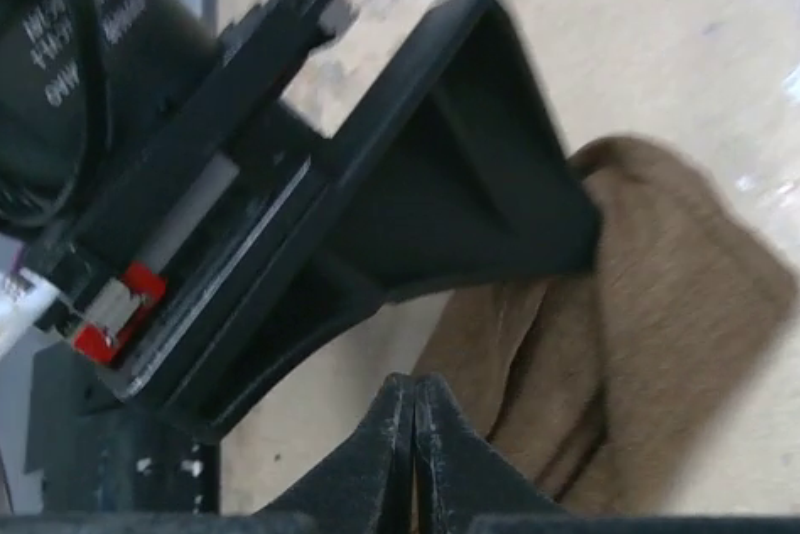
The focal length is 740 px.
the napkin at column 655, row 301 sideways distance from gripper: 2.6 inches to the right
the napkin at column 655, row 301 depth value: 8.0 inches
